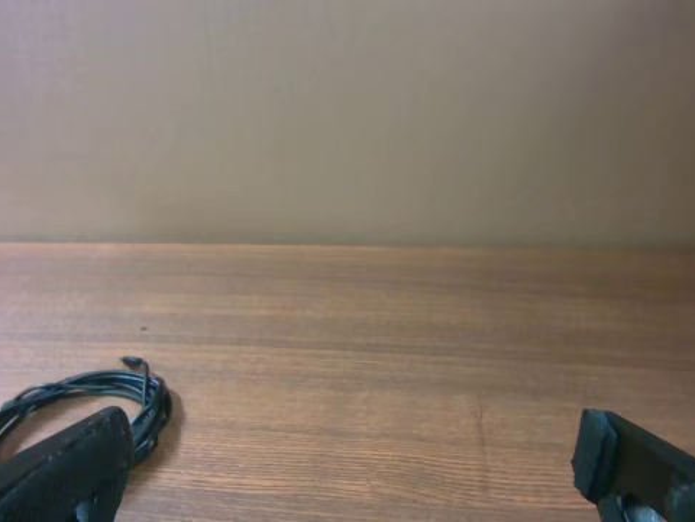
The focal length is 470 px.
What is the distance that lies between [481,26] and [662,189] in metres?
0.310

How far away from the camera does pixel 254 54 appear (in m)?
0.559

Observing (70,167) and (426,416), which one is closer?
(426,416)

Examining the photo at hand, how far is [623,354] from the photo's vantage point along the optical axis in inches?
16.02

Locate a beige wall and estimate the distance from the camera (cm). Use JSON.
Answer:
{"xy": [367, 116], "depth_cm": 57.8}

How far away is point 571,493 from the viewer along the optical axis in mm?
286

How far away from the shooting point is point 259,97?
579 millimetres

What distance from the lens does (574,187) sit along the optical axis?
59.2cm

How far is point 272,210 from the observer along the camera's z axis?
640 mm

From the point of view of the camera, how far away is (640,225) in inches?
23.82

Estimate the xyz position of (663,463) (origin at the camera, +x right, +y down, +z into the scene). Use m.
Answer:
(0.049, 0.031, 0.070)

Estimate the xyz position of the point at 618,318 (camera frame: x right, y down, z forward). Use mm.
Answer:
(272, 57, 459)

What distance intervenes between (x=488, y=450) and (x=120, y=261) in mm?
500

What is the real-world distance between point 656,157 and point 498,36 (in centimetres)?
24.9

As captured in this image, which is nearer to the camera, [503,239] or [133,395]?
[133,395]

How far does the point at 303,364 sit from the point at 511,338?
19.5cm

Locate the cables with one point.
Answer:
(77, 387)

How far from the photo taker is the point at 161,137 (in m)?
0.610

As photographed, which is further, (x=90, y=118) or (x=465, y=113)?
(x=90, y=118)
